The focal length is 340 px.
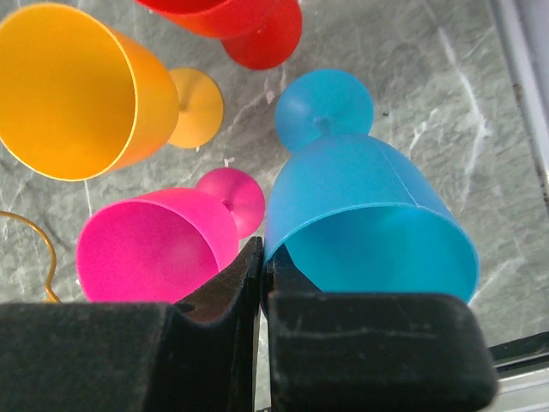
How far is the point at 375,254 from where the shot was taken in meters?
0.172

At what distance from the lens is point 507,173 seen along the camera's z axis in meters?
0.305

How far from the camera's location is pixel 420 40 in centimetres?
28.7

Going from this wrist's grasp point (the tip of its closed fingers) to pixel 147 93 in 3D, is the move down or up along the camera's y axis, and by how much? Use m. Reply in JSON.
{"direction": "up", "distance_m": 0.072}

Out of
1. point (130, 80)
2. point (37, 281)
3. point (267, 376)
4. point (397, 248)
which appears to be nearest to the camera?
point (267, 376)

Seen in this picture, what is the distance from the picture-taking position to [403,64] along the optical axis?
0.961 ft

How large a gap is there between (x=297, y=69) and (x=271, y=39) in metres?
0.034

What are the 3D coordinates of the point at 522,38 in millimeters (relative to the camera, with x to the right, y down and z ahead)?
(203, -139, 280)

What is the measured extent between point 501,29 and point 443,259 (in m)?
0.247

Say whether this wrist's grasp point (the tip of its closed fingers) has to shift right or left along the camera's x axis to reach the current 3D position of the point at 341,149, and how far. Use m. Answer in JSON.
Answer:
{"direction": "right", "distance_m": 0.028}

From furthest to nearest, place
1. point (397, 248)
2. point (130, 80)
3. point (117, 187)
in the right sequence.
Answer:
point (117, 187)
point (130, 80)
point (397, 248)

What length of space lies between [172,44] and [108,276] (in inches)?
8.69

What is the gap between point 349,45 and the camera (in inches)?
11.57

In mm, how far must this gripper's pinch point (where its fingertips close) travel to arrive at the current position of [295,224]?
41

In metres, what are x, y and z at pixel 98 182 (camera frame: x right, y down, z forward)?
(-0.192, -0.022, 0.352)

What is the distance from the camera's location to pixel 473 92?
29.2 centimetres

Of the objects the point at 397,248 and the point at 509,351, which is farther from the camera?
the point at 509,351

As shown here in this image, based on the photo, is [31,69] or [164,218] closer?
[31,69]

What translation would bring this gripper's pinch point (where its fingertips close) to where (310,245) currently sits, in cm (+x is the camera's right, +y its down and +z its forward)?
(1.8, 0.5, 2.8)

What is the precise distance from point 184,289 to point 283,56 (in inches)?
8.41

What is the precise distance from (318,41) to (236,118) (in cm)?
10.1

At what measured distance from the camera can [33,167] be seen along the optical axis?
0.174 m

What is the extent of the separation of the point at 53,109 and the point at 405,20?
0.904 feet

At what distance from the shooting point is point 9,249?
38.5cm

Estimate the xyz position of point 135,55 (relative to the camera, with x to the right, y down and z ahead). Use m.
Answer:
(-0.072, -0.073, 0.164)

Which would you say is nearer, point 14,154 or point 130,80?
point 14,154

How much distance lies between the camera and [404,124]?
30.5cm
